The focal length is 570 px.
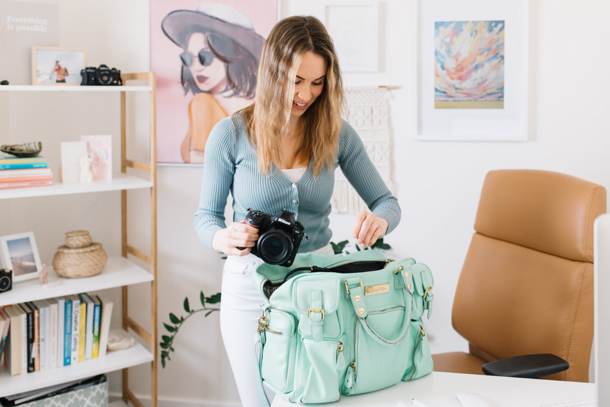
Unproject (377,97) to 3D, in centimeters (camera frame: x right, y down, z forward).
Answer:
(29, -43, 230)

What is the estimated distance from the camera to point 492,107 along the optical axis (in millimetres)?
2220

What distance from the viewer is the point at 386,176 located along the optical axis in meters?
2.32

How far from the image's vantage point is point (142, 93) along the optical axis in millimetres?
2431

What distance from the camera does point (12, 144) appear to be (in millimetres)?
2358

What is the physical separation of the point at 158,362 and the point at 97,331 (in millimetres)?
491

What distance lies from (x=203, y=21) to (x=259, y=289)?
1.51 meters

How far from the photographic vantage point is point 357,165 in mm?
1651

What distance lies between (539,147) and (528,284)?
0.74 metres

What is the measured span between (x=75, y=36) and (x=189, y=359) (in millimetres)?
1493

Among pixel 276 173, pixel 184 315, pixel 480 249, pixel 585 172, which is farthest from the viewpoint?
pixel 184 315

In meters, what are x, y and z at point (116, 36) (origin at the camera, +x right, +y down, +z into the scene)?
(-0.81, -0.72, 2.42)

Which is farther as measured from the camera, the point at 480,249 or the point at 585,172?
the point at 585,172

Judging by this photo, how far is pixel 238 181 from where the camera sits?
1522mm

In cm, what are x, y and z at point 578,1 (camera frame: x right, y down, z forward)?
(102, -75, 211)

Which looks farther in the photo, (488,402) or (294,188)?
(294,188)

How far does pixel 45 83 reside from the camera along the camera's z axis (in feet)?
6.79

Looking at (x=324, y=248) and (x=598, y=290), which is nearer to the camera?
(x=598, y=290)

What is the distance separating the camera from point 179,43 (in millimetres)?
2365

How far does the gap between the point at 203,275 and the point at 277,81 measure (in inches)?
51.4

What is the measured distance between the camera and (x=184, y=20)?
2.35 metres

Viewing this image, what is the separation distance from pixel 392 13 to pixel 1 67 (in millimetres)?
1474

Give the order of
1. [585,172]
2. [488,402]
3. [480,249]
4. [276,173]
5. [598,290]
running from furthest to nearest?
[585,172]
[480,249]
[276,173]
[488,402]
[598,290]
